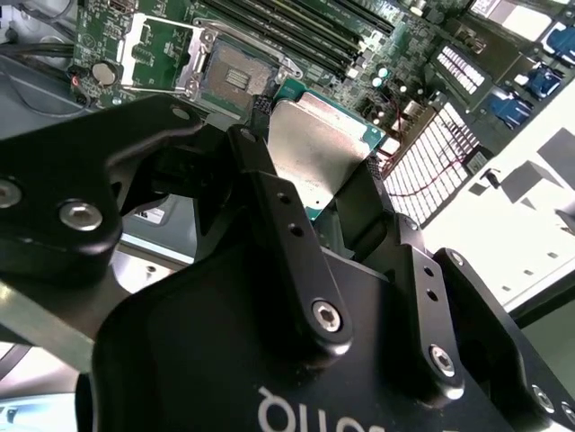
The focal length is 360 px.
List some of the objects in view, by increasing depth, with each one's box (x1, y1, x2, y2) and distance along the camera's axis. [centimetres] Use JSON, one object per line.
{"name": "black RAM slot", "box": [203, 0, 343, 76], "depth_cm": 29.0}
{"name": "black RAM slot", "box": [258, 0, 359, 56], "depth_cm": 29.4}
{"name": "black RAM slot", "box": [234, 0, 353, 65], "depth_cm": 29.6}
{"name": "green motherboard", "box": [74, 0, 441, 119], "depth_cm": 31.1}

